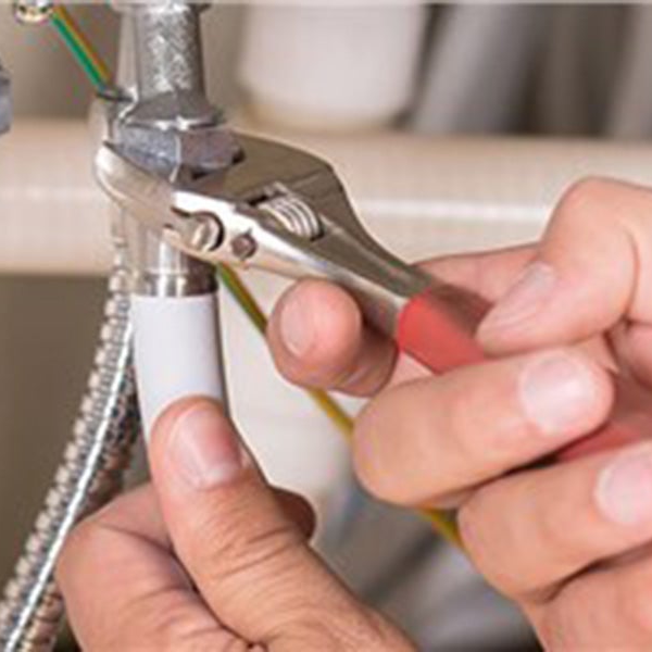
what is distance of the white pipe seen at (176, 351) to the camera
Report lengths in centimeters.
63.7 cm
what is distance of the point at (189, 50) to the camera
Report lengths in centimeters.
62.3 cm
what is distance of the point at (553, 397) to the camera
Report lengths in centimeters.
57.2 cm
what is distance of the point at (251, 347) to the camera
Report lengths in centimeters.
88.5 cm
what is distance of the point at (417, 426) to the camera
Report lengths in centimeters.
62.2 cm
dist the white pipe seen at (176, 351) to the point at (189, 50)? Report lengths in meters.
0.061 m
